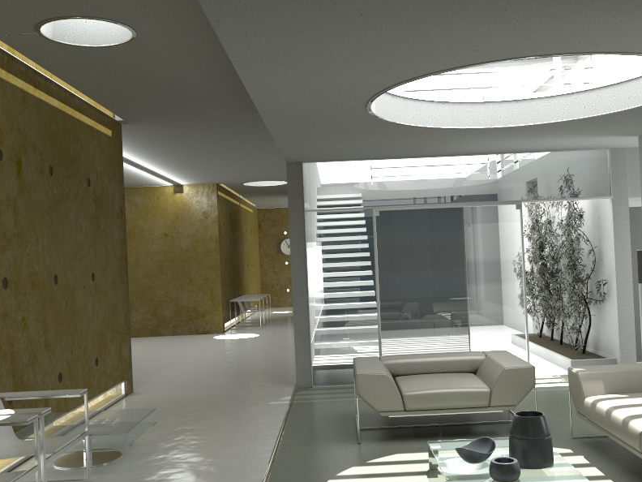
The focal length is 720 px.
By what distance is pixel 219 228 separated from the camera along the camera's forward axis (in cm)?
1597

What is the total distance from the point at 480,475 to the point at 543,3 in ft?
8.67

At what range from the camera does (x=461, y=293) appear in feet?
28.0

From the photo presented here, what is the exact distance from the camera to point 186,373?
10.2m

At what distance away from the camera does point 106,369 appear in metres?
7.95

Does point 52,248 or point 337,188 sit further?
point 337,188

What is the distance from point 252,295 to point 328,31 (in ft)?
51.3

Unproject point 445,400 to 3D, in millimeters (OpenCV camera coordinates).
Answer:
(1014, 1298, 5810)

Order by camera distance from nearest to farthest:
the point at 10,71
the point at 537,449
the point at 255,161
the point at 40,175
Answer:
the point at 537,449 < the point at 10,71 < the point at 40,175 < the point at 255,161

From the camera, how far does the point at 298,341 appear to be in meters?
8.62

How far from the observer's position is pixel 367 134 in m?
6.91

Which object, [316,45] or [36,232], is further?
[36,232]

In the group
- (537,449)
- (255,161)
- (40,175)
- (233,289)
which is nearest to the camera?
(537,449)

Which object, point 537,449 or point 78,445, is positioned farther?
point 78,445

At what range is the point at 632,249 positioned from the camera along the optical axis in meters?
8.74

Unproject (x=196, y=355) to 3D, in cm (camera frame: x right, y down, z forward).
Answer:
(-211, 193, 1225)

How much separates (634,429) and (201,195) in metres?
12.6

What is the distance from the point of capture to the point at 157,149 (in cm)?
1102

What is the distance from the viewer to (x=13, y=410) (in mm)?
4558

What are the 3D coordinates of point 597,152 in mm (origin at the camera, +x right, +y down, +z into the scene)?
(3329, -1061, 8589)

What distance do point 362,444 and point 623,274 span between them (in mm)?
4450

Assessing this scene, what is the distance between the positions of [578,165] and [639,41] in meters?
4.62

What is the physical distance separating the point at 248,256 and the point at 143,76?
14265mm
